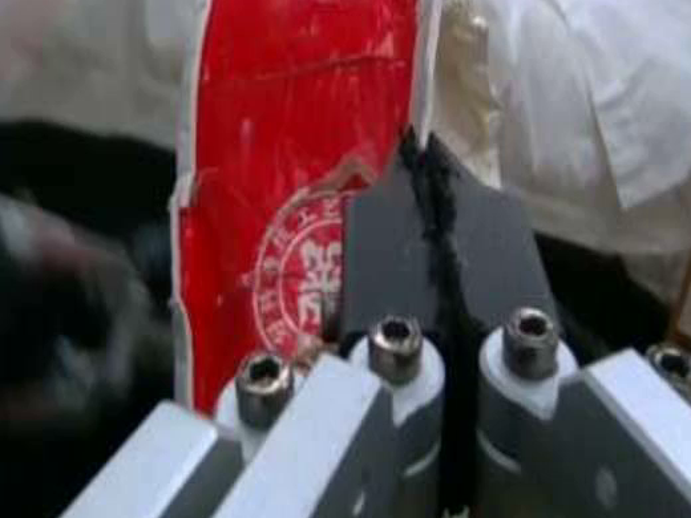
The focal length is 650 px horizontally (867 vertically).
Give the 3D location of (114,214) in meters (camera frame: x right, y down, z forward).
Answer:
(-0.215, -0.032, 0.608)

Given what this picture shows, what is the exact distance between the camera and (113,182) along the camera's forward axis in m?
0.591

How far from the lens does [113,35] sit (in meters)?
0.514

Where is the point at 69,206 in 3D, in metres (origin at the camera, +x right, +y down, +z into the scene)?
(-0.248, -0.036, 0.586)

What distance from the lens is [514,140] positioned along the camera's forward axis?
31.46 inches

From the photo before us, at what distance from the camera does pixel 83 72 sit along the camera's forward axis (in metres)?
0.515

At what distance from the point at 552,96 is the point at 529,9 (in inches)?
3.50

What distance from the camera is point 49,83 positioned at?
50.6cm

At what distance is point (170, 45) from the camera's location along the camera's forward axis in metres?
0.540

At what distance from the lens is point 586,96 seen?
2.808 feet

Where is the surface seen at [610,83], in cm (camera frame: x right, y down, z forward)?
(36.3, -18.1, 86.1)

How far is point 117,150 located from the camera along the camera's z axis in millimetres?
570

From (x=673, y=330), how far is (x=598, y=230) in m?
0.230

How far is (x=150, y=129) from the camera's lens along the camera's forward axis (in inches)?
22.28
